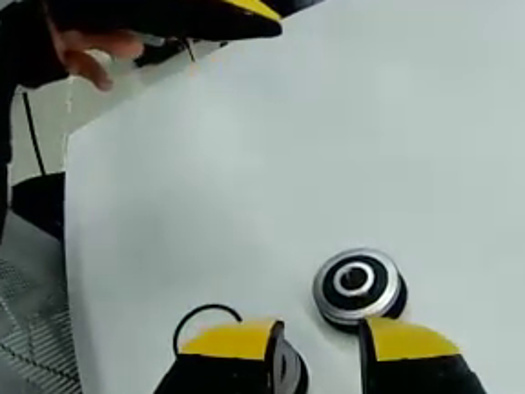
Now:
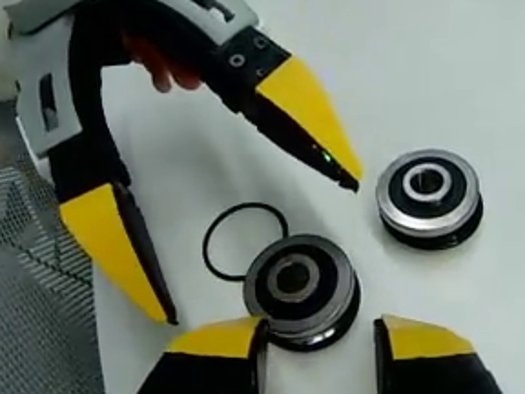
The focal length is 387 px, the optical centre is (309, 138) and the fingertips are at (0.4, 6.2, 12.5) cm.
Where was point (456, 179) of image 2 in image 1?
[379, 273]
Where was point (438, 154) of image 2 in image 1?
[363, 252]
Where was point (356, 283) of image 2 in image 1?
[303, 365]
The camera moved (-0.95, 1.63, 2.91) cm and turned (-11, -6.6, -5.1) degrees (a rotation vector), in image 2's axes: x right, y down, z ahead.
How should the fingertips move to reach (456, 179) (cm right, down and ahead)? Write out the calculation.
Same point in image 1: (379, 273)
Lens distortion: too large to triangulate
Depth by eye: about 14.3 cm
Right of the camera: about 5.7 cm
Down from the camera: about 1.6 cm
Offset = (right, down, depth) - fingertips = (5.7, 1.6, 14.3) - (0.4, 6.2, 12.5) = (5.3, -4.6, 1.8) cm
Between the fingers? no
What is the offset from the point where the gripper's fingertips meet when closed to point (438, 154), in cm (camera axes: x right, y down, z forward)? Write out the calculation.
Same point in image 1: (363, 252)
Lens distortion: too large to triangulate
Depth by eye: about 15.7 cm
Right of the camera: about 5.4 cm
Down from the camera: about 0.7 cm
Offset = (right, down, depth) - fingertips = (5.4, 0.7, 15.7) - (0.4, 6.2, 12.5) = (5.0, -5.5, 3.2) cm
Between the fingers? no
